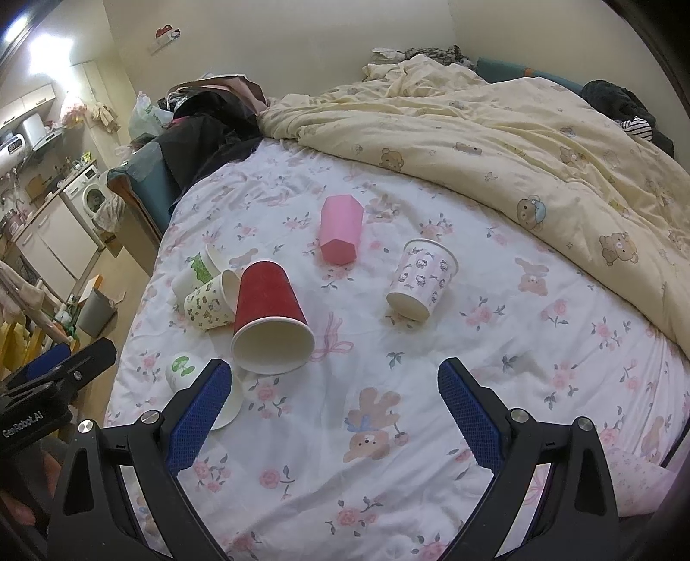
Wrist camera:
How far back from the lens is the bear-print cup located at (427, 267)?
268 millimetres.
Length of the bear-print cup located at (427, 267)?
91 millimetres.
